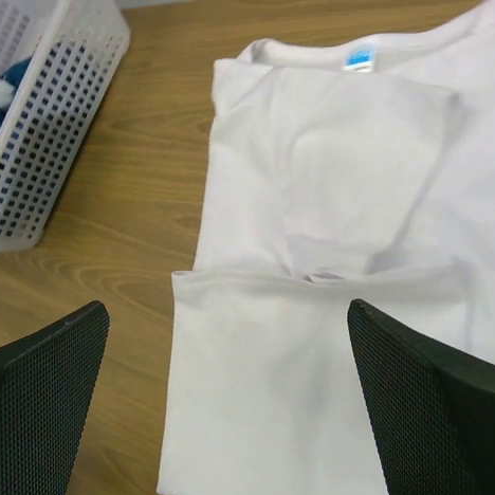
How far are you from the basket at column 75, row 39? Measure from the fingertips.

Right now, the basket at column 75, row 39 is 37.1 cm from the gripper tips.

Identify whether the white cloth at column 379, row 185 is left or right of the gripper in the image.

Compared with the jaws, the white cloth at column 379, row 185 is off to the right.

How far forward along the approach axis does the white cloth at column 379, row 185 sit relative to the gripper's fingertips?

Counting only the direction the gripper points, the white cloth at column 379, row 185 is ahead of the jaw tips by 14.4 cm.

